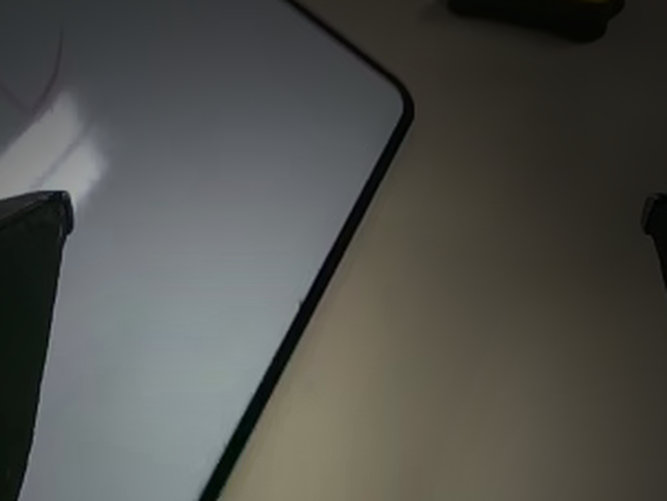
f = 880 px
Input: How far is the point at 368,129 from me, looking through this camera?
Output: About 37.8 centimetres.
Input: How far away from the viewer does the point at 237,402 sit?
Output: About 30.0 centimetres.
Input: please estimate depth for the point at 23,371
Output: About 8.5 centimetres.
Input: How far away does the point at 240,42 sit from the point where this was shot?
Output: About 36.0 centimetres.
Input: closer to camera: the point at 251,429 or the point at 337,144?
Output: The point at 251,429.
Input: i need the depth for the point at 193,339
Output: About 30.1 centimetres.
